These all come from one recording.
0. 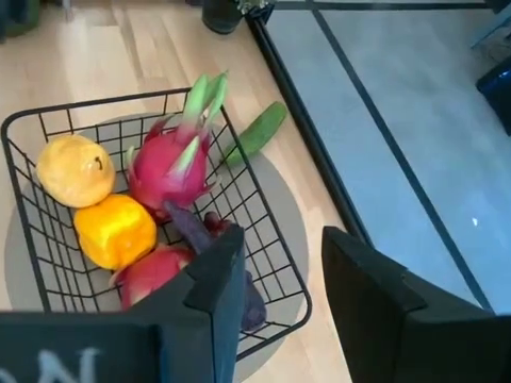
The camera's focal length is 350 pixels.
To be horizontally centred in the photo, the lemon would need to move right.
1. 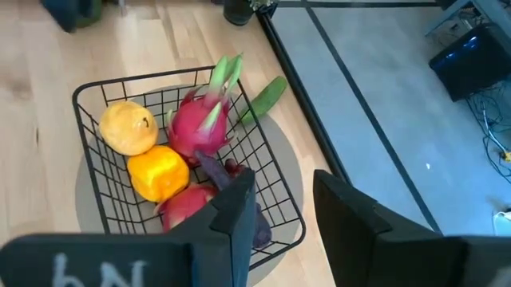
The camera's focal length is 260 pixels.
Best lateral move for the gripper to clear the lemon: right.
